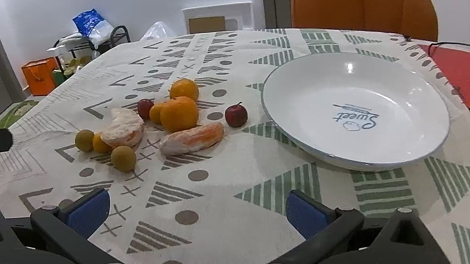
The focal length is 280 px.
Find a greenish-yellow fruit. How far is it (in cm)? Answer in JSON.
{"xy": [123, 158], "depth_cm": 26.8}
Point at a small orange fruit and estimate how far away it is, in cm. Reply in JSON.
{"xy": [179, 115], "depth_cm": 29.7}
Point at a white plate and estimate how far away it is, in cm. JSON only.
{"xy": [359, 112], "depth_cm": 27.0}
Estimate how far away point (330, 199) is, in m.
0.200
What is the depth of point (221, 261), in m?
0.176
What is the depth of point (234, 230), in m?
0.197
